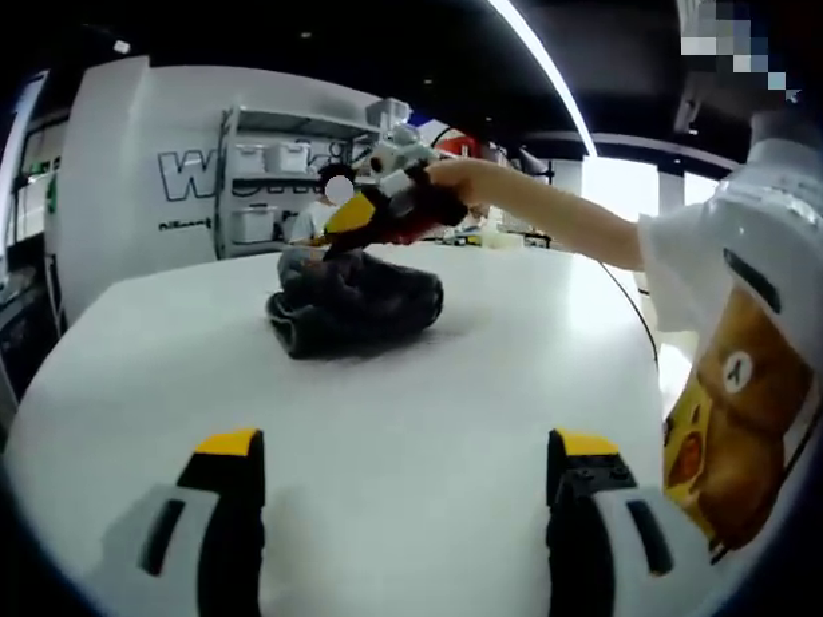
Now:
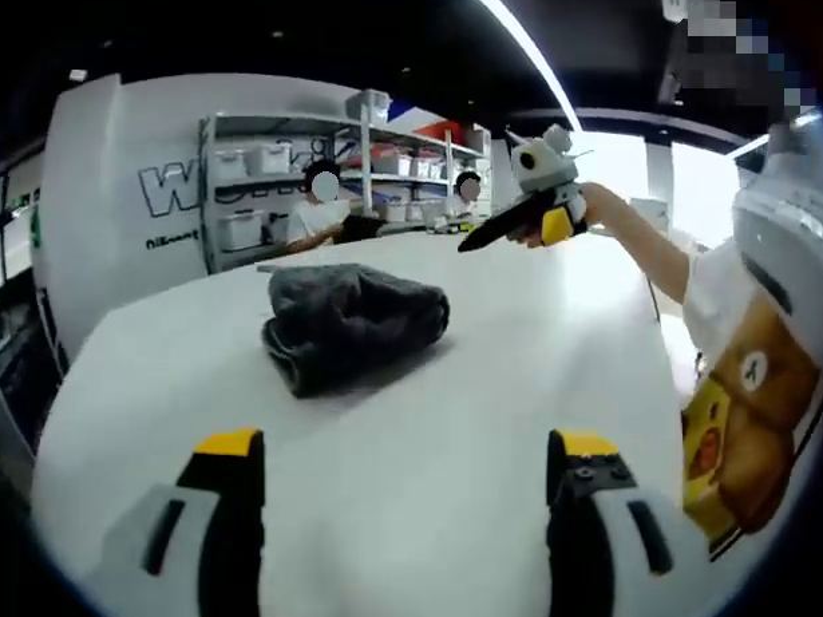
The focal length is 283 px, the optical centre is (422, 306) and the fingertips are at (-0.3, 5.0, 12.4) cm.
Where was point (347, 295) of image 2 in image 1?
[350, 266]
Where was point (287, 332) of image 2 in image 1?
[290, 302]
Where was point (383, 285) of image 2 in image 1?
[384, 264]
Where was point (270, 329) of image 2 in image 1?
[275, 301]
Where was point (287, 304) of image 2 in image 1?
[294, 275]
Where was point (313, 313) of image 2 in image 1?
[318, 282]
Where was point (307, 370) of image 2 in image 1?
[305, 333]
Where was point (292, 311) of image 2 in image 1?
[298, 281]
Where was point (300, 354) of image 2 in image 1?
[300, 315]
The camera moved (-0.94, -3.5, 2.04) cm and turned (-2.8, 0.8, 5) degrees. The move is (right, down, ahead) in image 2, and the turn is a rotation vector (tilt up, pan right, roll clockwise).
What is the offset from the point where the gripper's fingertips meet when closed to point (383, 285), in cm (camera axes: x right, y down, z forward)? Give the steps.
In image 1: (384, 264)
Lens distortion: small
Without the rotation = (384, 264) rotated by (2.8, -0.8, -5) degrees = (375, 253)
Parallax in y = 253 - 285 = -32 px
Pixels from centre = 253 - 306 = -53 px
Depth = (focal length · move down - pixels from centre · move ahead) / parallax = (283 · (-3.5) - (-53) · 2.04) / (-32) = (-990.5 - (-108.12)) / (-32) = -882.38 / (-32) = 27.6 cm
Right of the camera = (x - centre x) · depth / focal length = (383 - 422) · 27.6 / 283 = -3.8 cm
Down from the camera = (y - centre y) · depth / focal length = (285 - 306) · 27.6 / 283 = -2.0 cm
Offset = (right, down, depth) - fingertips = (-3.8, -2.0, 27.6) - (-0.3, 5.0, 12.4) = (-3.5, -7.0, 15.2) cm
Between the fingers? no
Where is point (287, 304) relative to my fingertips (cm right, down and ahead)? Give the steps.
In image 1: (294, 275)
Lens distortion: small
Without the rotation = (294, 275) rotated by (2.8, -0.8, -5) degrees = (286, 272)
Parallax in y = 272 - 304 = -32 px
Pixels from centre = 272 - 306 = -34 px
Depth = (focal length · move down - pixels from centre · move ahead) / parallax = (283 · (-3.5) - (-34) · 2.04) / (-32) = (-990.5 - (-69.36)) / (-32) = -921.14 / (-32) = 28.8 cm
Right of the camera ≈ -15.0 cm
Down from the camera ≈ -0.2 cm
Offset = (right, down, depth) - fingertips = (-15.0, -0.2, 28.8) - (-0.3, 5.0, 12.4) = (-14.7, -5.2, 16.4) cm
Between the fingers? no
